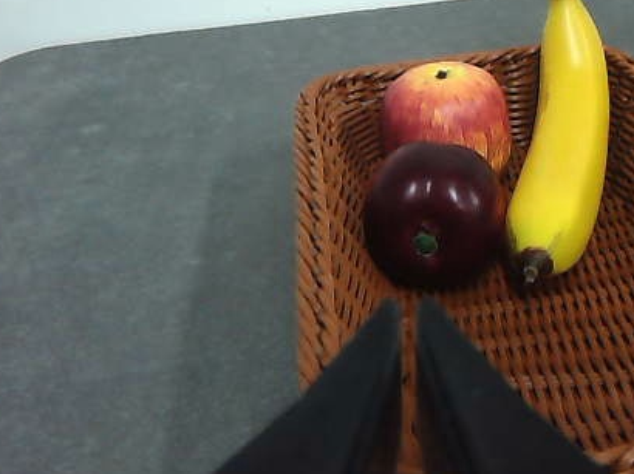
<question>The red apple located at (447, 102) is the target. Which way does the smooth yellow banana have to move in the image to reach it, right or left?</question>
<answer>left</answer>
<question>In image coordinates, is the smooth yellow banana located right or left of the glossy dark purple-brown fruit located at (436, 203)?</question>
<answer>right</answer>
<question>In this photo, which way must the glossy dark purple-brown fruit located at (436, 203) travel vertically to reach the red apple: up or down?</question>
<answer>up</answer>
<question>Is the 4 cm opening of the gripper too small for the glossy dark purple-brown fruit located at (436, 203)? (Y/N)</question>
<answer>Y.</answer>
